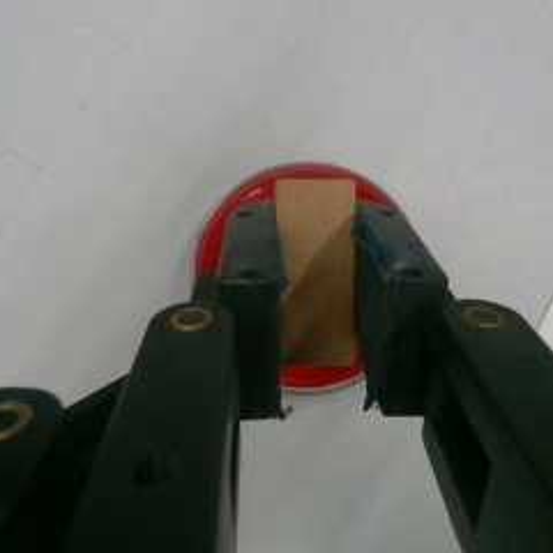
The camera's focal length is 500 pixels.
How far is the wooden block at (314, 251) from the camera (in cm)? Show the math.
True size ≈ 3.8 cm
Opposite edges: (314, 180), (314, 362)
Apparent size = 362 - 180 = 182 px
Distance from the camera = focal length * true size / apparent size = 500 * 3.8 / 182 = 10.4 cm
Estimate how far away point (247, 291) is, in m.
0.08
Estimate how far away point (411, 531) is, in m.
0.17
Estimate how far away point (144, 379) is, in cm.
6.5
